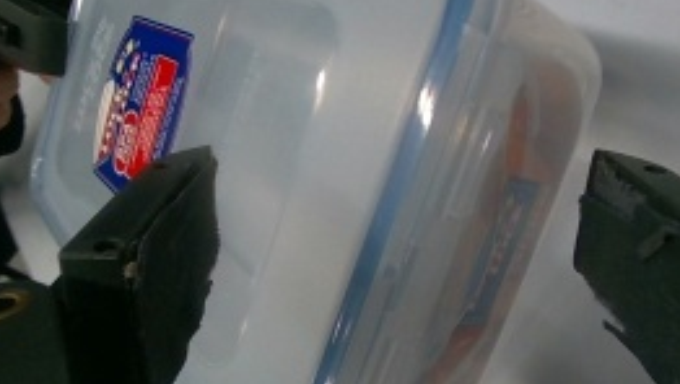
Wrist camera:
Question: nearer the camera? the point at (419,271) or the point at (229,294)
Format: JSON
Answer: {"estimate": "point at (419,271)"}

Question: nearer the camera? the point at (424,115) or the point at (580,16)
Format: JSON
Answer: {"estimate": "point at (424,115)"}

Question: nearer the camera? the point at (253,169) or the point at (670,232)
Format: JSON
Answer: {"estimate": "point at (670,232)"}

Question: please estimate depth for the point at (144,156)
Use inches. Format: JSON
Answer: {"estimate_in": 6.8}

